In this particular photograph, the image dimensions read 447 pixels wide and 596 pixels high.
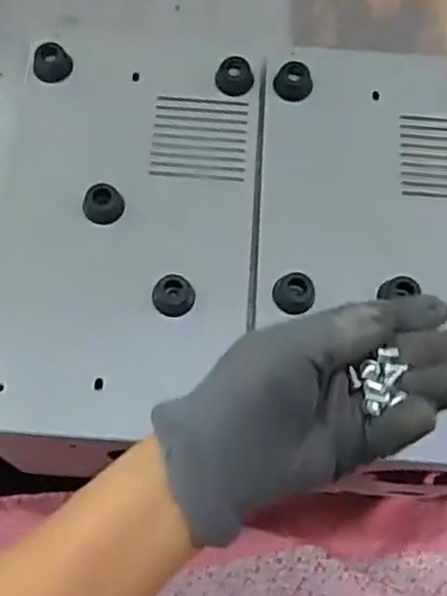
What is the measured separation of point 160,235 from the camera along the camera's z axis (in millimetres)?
430

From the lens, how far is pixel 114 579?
28.8 cm

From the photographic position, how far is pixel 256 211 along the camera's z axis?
438 millimetres

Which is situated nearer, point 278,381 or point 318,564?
point 278,381

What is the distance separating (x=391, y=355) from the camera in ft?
1.087

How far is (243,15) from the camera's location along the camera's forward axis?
0.505 metres

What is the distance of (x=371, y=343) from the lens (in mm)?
326

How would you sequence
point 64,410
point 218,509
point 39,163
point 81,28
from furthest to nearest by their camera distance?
point 81,28 → point 39,163 → point 64,410 → point 218,509

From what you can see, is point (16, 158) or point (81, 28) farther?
point (81, 28)

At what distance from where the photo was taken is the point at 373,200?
0.445 meters

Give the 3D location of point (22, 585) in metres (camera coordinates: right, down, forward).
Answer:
(-0.082, 0.117, 0.280)

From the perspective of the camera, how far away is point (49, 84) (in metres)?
0.463

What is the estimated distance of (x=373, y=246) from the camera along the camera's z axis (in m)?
0.435

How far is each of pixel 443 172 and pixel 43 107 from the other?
0.262m

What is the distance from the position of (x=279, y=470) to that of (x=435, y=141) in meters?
0.265

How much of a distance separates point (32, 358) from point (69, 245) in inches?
2.84

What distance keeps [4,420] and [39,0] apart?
0.992 ft

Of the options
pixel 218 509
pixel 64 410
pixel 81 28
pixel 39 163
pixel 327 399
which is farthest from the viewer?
pixel 81 28

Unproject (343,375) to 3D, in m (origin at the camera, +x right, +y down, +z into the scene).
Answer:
(0.057, 0.037, 0.333)

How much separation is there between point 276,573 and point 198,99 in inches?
13.53

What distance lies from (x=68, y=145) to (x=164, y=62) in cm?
9.0

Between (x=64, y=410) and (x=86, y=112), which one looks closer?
(x=64, y=410)

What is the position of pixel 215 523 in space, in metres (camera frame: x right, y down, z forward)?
(-0.003, 0.094, 0.289)
